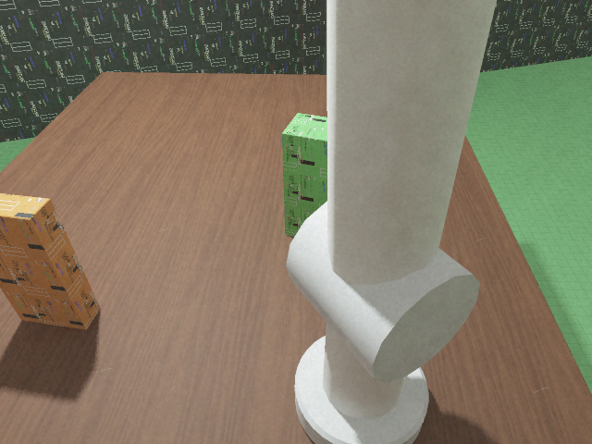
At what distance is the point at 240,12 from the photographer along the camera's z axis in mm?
2744

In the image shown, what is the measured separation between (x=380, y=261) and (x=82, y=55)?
2875mm

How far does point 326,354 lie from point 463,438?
0.565ft

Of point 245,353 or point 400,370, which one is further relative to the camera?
point 245,353

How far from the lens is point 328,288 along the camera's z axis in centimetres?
32.1

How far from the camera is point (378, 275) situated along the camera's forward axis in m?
0.289

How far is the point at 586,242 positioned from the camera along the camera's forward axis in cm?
203.1

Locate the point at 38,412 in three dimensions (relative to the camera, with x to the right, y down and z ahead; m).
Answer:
(-0.270, 0.199, 0.463)

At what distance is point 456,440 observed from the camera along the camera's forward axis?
1.432ft

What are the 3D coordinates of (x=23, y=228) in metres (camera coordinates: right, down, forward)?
(-0.270, 0.006, 0.437)

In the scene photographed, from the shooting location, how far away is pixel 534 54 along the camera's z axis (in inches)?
143.10

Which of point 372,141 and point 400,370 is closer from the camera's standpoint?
point 372,141

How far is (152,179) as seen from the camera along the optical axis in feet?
2.587

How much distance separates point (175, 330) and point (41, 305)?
159 millimetres

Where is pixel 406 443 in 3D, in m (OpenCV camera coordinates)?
(0.103, 0.206, 0.412)

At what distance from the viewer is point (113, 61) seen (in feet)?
8.842

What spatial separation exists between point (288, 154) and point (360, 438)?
1.125 feet

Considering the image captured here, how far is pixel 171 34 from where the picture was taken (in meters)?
2.702

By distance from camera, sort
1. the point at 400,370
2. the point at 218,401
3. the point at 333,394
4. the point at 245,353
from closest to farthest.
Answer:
1. the point at 400,370
2. the point at 333,394
3. the point at 218,401
4. the point at 245,353

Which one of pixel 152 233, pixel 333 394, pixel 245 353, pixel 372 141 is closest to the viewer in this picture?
pixel 372 141

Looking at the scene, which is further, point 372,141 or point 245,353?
point 245,353

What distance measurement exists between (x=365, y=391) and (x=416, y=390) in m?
0.083

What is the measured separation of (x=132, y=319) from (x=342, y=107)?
1.430 feet
